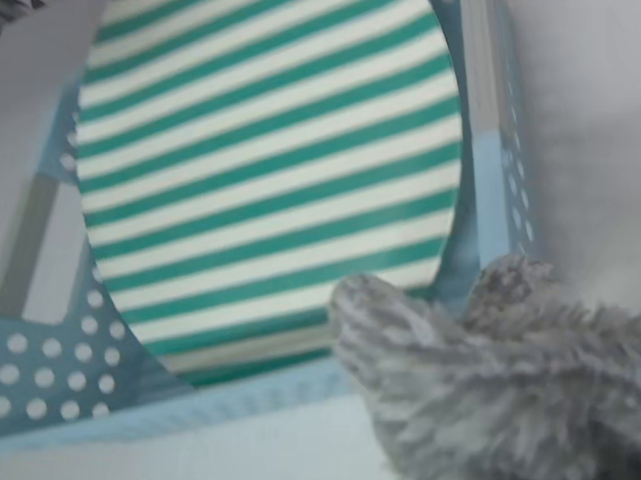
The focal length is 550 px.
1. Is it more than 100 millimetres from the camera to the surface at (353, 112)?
Yes.
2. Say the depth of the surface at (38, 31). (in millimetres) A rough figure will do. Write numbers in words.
Seven hundred seventeen millimetres.
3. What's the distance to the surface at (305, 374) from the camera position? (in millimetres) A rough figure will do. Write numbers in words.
Two hundred thirty millimetres.
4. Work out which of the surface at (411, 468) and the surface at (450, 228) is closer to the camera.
The surface at (411, 468).
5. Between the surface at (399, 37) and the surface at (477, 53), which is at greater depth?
The surface at (399, 37).
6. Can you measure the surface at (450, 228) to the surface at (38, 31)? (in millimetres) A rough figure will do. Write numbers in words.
Six hundred twenty-seven millimetres.
